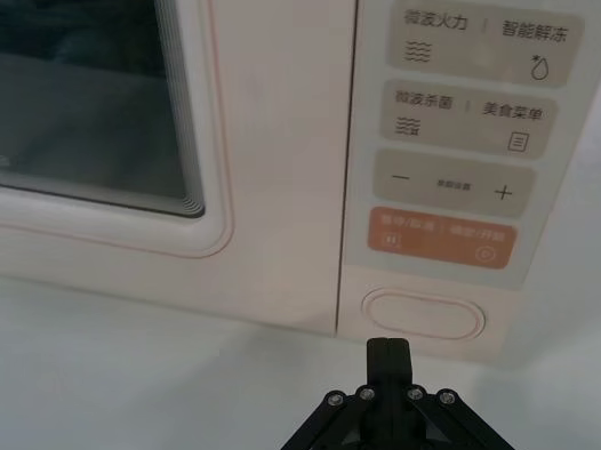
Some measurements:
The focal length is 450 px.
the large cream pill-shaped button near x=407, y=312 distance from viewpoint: 8.2 inches
